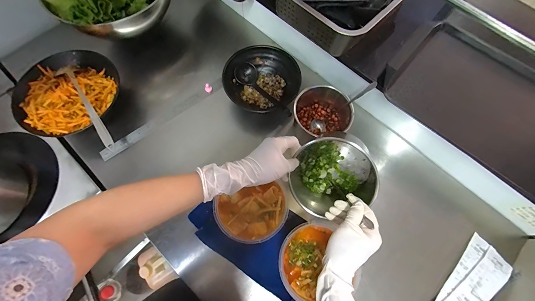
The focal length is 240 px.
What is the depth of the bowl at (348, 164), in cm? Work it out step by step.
Edge pixels: (288, 177), (378, 177)
Real span ≈ 19.6 cm
Span in the image = 378 - 288 = 90 px
Distance = focal length × real span / span in the image = 240 × 19.6 / 90 = 52.3 cm
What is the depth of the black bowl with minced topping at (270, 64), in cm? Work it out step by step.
Edge pixels: (221, 79), (302, 79)
Real span ≈ 20.9 cm
Span in the image = 302 - 221 = 81 px
Distance = focal length × real span / span in the image = 240 × 20.9 / 81 = 61.9 cm
